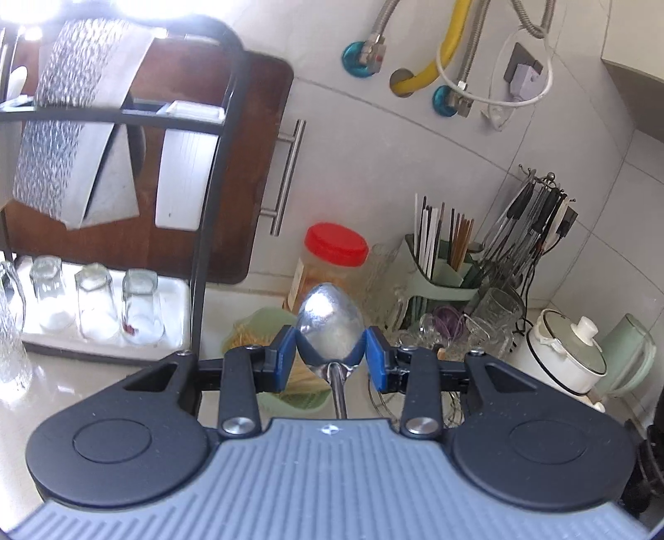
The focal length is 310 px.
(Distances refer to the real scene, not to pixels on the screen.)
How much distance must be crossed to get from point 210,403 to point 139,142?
0.953 ft

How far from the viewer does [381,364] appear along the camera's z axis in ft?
0.35

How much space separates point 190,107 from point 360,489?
28.5 centimetres

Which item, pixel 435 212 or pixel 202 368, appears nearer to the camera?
pixel 202 368

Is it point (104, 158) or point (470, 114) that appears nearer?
point (104, 158)

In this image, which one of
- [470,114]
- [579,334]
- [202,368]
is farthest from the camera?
[470,114]

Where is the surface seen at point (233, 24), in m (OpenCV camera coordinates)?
(-0.117, -0.289, 0.284)

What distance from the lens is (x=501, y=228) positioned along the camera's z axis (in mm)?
551

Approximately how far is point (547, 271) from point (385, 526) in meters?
1.04

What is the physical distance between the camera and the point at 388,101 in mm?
402

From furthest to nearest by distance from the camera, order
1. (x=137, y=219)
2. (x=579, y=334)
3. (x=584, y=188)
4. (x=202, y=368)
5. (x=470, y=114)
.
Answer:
(x=584, y=188) → (x=470, y=114) → (x=579, y=334) → (x=137, y=219) → (x=202, y=368)

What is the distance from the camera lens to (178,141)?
0.705 feet

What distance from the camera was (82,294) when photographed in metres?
0.28

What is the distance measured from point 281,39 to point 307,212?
0.25 m

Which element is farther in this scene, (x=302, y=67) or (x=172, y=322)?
(x=172, y=322)

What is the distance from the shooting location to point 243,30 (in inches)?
11.56

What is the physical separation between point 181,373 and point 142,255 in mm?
322

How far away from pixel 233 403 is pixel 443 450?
0.05m

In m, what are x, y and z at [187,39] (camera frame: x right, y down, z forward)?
(-0.164, -0.255, 0.262)

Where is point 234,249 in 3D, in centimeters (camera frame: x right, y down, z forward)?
(-11.9, -1.6, 37.7)

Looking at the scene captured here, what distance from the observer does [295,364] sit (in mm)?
334

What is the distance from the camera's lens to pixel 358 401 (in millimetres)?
401

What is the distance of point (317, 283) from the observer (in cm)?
43.3
